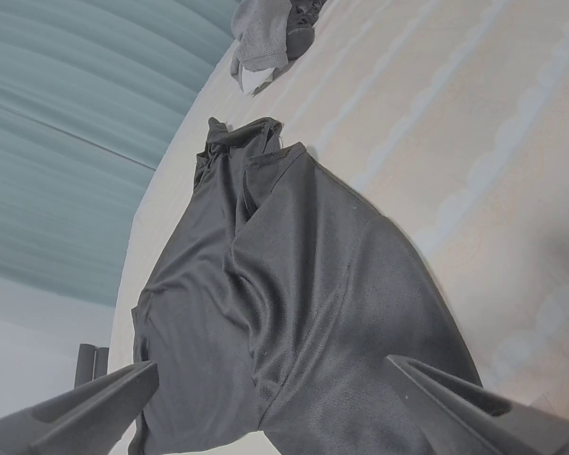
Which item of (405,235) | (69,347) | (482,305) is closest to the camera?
(482,305)

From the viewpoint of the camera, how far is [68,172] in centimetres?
130.2

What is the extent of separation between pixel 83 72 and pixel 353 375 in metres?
1.804

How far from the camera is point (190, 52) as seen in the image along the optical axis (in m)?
1.212

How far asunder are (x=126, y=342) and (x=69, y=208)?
4.964 feet

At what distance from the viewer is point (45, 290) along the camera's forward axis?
1.721 meters

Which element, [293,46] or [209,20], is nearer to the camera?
[293,46]

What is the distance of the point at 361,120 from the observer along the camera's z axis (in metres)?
0.209

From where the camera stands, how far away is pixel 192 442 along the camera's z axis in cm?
21.3

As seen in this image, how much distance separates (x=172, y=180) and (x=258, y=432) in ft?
2.543

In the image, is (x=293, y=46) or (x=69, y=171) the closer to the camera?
(x=293, y=46)

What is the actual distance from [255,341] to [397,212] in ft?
0.497

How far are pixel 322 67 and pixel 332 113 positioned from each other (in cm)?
10.4

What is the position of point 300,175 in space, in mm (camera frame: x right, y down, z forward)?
(15, -47, 222)

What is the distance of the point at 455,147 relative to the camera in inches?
5.37

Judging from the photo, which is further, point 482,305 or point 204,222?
point 204,222

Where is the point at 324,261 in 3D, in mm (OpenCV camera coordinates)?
(30, 25, 182)

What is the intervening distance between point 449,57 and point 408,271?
0.572 feet

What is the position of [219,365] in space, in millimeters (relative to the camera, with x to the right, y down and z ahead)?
(-66, 143, 227)

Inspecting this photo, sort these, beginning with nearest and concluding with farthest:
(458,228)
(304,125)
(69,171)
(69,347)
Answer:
(458,228)
(304,125)
(69,171)
(69,347)

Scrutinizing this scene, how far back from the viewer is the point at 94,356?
1694 mm

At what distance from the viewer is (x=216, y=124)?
45.1cm

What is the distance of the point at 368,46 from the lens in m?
0.235
